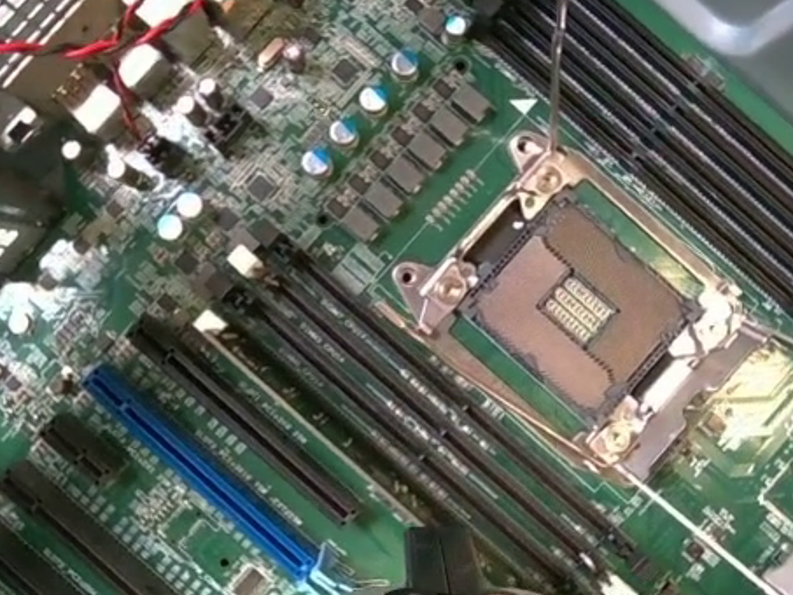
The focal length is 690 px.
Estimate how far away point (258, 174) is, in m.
0.221
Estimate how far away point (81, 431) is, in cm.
21.4
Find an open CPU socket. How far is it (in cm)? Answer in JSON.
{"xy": [573, 294], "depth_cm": 22.1}
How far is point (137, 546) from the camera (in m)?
0.219
